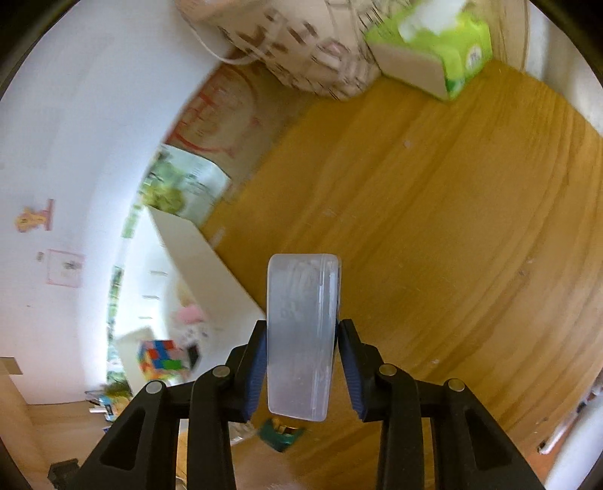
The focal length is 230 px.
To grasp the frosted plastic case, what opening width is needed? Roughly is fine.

3 cm

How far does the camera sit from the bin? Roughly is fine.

25 cm

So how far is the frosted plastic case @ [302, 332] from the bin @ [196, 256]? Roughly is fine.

19 cm

